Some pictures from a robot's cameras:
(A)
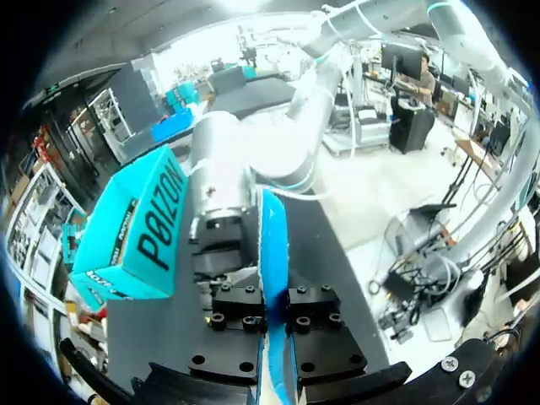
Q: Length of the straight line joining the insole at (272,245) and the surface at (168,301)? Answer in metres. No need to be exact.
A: 0.35 m
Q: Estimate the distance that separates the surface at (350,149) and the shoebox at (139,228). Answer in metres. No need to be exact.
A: 1.82 m
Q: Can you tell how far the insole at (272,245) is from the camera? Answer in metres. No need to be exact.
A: 0.09 m
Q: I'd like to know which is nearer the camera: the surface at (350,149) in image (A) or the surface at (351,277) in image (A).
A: the surface at (351,277) in image (A)
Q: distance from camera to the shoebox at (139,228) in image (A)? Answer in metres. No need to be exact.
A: 0.27 m
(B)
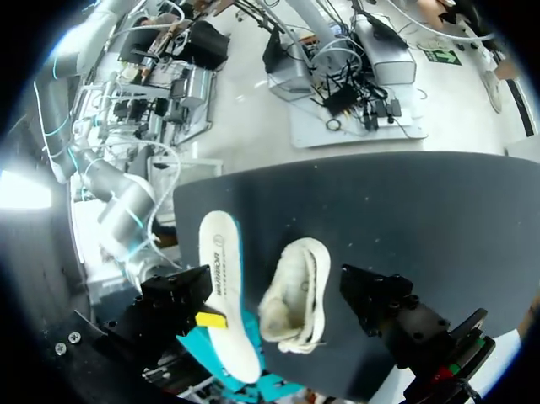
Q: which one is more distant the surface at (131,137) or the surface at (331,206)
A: the surface at (131,137)
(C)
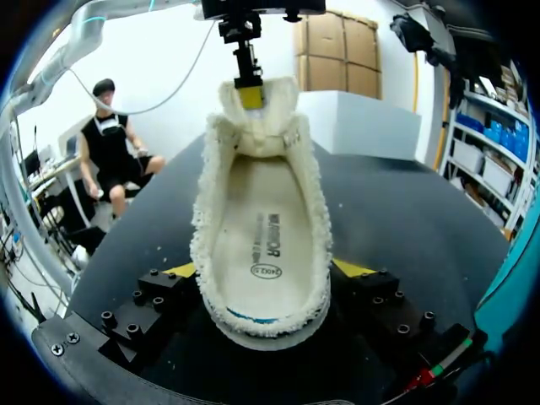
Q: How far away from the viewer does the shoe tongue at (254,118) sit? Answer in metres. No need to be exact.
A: 0.17 m
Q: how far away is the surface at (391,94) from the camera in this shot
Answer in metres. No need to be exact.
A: 1.16 m
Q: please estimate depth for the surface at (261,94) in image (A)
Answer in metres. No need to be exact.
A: 1.15 m
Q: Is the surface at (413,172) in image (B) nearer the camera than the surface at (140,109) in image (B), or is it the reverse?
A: the surface at (413,172) in image (B)
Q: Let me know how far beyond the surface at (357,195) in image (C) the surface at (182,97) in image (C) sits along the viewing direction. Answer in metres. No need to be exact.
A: 1.04 m
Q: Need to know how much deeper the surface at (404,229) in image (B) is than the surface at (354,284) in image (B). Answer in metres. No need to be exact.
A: 0.13 m
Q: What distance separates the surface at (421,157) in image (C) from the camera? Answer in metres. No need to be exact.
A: 1.29 m
